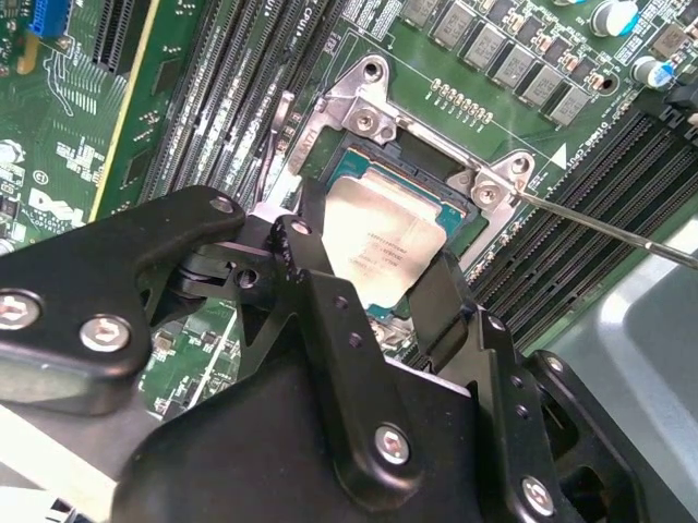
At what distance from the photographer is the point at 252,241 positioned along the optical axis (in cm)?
11.0

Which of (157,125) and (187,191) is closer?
(187,191)

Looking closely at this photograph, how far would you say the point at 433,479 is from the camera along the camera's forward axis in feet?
0.224

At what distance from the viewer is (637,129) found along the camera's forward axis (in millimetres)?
130

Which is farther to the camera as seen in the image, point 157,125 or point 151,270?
point 157,125

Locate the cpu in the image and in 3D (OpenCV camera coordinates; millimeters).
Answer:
(385,241), at (13, -6, 145)

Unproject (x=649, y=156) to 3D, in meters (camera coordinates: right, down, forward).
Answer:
(0.095, -0.032, 0.134)

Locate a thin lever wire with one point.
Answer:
(611, 228)

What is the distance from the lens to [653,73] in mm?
118

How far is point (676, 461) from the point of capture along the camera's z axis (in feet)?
0.397

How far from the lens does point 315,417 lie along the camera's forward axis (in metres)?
0.068

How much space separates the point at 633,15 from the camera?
111 millimetres

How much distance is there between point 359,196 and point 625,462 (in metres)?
0.096

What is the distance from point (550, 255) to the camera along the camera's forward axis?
15.6 cm

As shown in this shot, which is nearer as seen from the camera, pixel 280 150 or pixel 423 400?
pixel 423 400

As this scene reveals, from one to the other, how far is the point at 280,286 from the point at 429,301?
0.058 m

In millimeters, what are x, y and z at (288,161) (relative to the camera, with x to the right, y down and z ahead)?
(-20, -32, 143)

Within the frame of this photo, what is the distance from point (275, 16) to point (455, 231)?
8.8cm

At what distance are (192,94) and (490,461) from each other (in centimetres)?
12.6

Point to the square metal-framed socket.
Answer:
[365,109]
